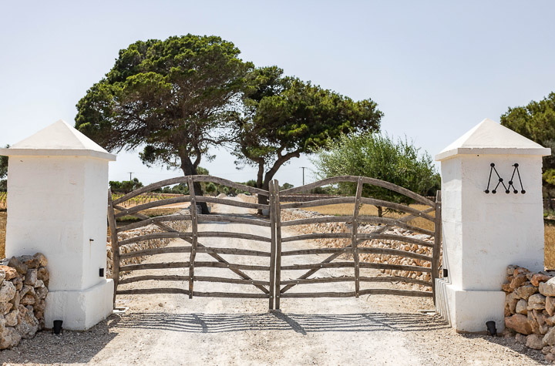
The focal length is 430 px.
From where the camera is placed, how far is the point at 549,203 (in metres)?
29.8

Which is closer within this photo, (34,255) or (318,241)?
(34,255)

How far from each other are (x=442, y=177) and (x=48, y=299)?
565 cm

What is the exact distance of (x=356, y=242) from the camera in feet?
21.7

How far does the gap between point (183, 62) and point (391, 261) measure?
20819 millimetres

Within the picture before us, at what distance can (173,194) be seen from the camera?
70125 mm

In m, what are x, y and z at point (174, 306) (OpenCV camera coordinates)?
(-1.62, 1.94, 6.79)

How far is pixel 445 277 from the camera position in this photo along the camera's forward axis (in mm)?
6234

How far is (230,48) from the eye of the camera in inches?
1114

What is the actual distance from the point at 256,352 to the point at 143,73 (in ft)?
77.9

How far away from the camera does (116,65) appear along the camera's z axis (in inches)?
1144

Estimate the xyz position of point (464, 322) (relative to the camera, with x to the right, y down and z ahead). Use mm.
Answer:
(2408, 1797, 5551)

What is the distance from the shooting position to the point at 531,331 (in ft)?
16.6

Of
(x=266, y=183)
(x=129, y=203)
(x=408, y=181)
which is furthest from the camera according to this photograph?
(x=129, y=203)

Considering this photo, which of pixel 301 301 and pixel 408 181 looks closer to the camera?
pixel 301 301

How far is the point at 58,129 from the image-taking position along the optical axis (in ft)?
19.0

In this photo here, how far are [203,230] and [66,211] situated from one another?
1549 centimetres

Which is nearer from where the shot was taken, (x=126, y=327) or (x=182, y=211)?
(x=126, y=327)

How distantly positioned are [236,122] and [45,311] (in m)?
26.1

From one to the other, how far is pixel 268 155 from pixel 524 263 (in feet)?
85.5

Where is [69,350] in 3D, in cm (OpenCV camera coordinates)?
(-232, 188, 481)

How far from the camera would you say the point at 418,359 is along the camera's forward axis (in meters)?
4.62

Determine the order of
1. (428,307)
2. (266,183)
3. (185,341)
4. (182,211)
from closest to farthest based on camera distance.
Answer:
(185,341), (428,307), (182,211), (266,183)
